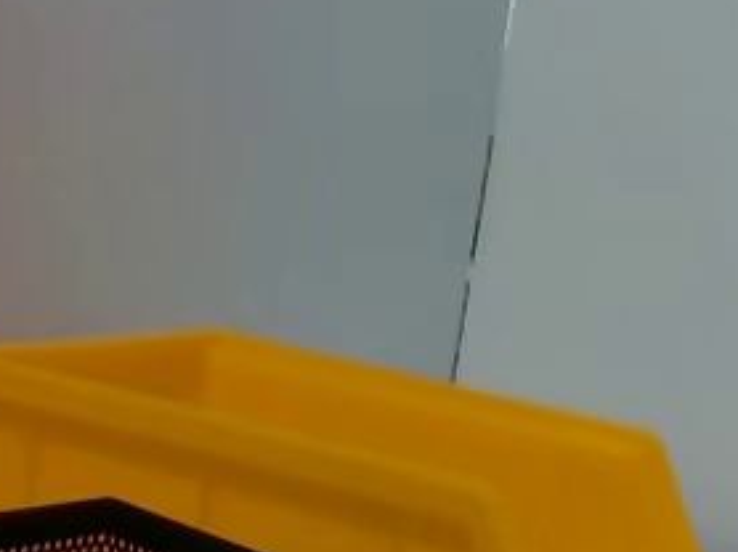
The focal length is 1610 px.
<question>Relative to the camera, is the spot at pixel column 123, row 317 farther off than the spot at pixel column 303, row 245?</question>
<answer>No.</answer>
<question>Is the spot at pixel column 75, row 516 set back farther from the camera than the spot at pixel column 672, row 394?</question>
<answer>No.</answer>
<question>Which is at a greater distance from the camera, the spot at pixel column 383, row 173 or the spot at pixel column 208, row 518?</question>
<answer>spot at pixel column 383, row 173</answer>
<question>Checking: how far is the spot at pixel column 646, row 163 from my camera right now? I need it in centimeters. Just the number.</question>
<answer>89.8</answer>
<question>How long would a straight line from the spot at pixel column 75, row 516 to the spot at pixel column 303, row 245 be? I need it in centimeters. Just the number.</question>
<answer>39.1</answer>
